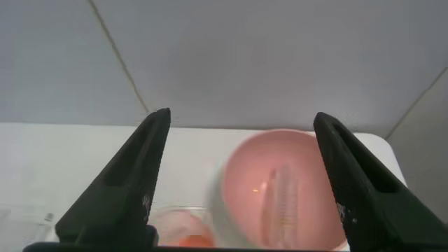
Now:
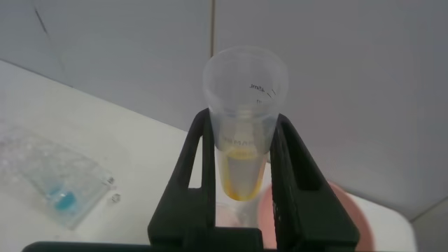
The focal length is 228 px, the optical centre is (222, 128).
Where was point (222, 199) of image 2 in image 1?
[187, 188]
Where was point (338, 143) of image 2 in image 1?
[292, 81]
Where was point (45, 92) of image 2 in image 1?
out of view
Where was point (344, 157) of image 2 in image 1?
[304, 95]
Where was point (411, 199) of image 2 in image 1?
[383, 114]
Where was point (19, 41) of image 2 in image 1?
out of view
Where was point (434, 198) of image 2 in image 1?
[405, 106]
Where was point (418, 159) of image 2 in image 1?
[382, 70]
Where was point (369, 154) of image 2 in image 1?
[329, 82]
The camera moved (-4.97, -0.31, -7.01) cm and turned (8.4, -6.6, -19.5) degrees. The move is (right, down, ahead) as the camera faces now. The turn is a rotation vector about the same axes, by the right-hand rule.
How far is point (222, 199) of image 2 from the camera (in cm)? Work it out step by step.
In image 1: (187, 188)
Lens distortion: small
Without the rotation = (187, 188) rotated by (-8.4, 6.6, 19.5) degrees = (188, 212)
Disparity in x = 188 - 222 = -34 px
Pixels from centre = 188 - 222 = -34 px
Depth = (focal length * move right - pixels from centre * move ahead) / disparity = (228 * (-4.97) - (-34) * (-7.01)) / (-34) = (-1133.16 - 238.34) / (-34) = -1371.5 / (-34) = 40.3 cm
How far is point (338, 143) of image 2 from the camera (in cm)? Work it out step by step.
In image 1: (292, 81)
Lens distortion: small
Without the rotation = (292, 81) rotated by (-8.4, 6.6, 19.5) degrees = (327, 144)
Disparity in x = 327 - 338 = -11 px
Pixels from centre = 327 - 222 = 105 px
Depth = (focal length * move right - pixels from centre * move ahead) / disparity = (228 * (-4.97) - 105 * (-7.01)) / (-11) = (-1133.16 - (-736.05)) / (-11) = -397.11 / (-11) = 36.1 cm
